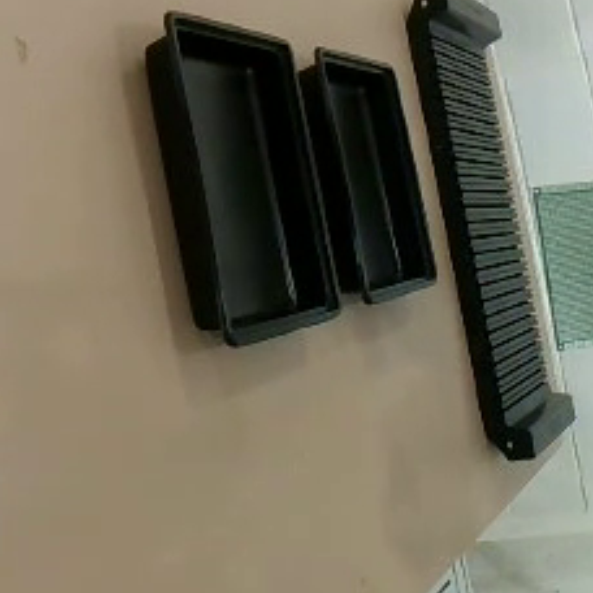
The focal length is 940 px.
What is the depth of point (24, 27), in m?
0.410
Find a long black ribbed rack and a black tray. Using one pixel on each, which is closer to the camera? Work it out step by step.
Long black ribbed rack: pixel (524, 414), depth ≈ 96.3 cm
Black tray: pixel (235, 146), depth ≈ 57.5 cm
Depths: 57.5 < 96.3
Closer to the camera: black tray
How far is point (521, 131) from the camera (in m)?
2.081
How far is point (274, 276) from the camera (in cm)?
59.9
